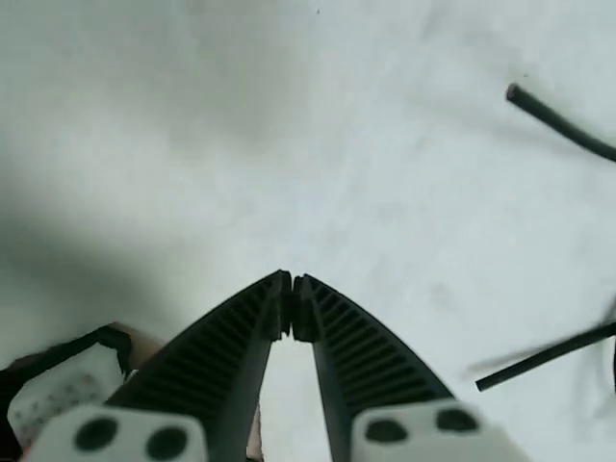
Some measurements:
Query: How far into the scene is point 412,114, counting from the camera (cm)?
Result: The camera is 16.0 cm from point 412,114.
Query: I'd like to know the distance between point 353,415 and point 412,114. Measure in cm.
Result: My estimate is 11.4 cm.
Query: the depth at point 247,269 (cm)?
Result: Maybe 18.8 cm.
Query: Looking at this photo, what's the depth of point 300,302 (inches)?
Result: It's about 4.7 in away.
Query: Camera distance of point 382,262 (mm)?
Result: Roughly 185 mm.
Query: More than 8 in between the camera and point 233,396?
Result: No
